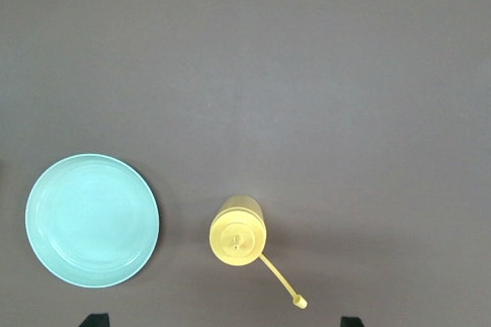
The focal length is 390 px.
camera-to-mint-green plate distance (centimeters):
58.9
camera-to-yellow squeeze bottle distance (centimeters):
42.0
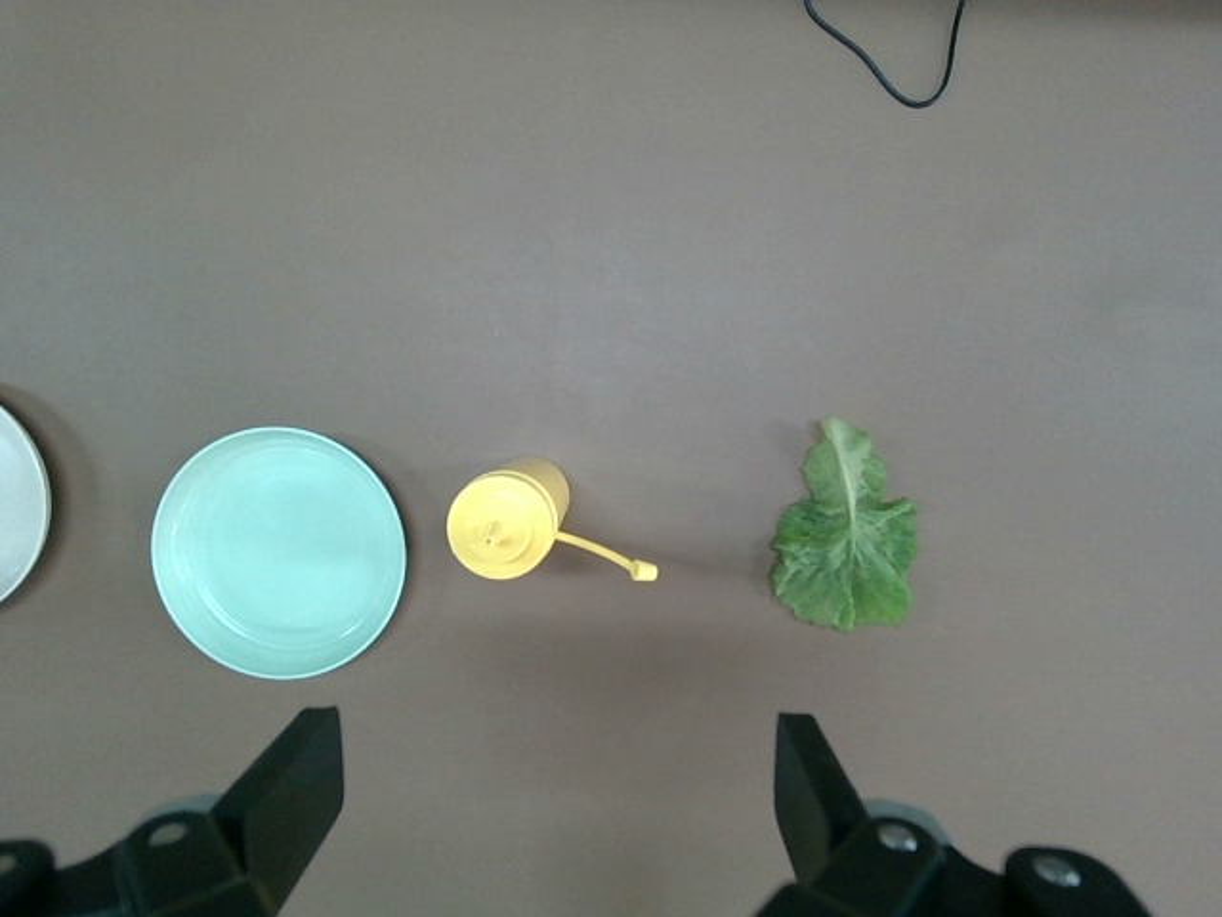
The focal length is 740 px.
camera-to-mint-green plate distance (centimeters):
58.8
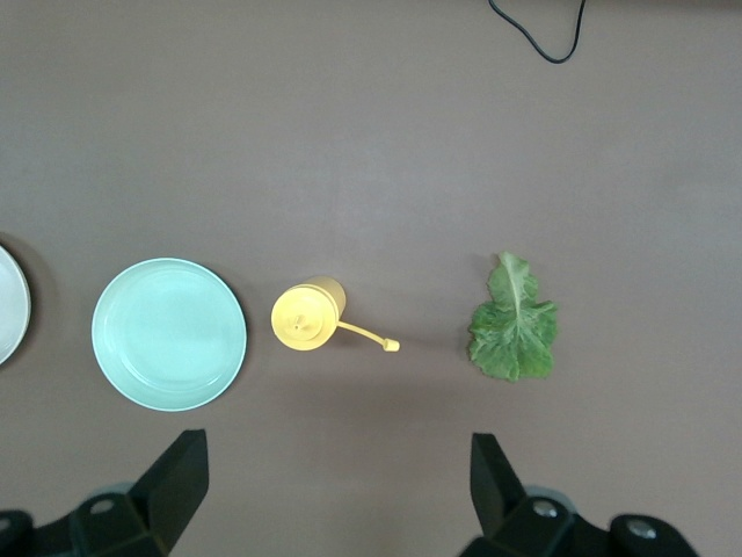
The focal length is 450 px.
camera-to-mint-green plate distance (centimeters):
58.8
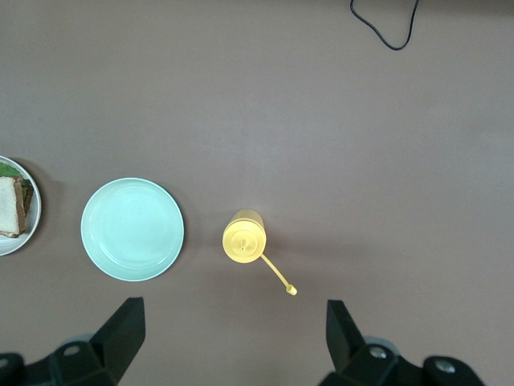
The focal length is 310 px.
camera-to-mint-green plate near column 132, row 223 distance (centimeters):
60.6
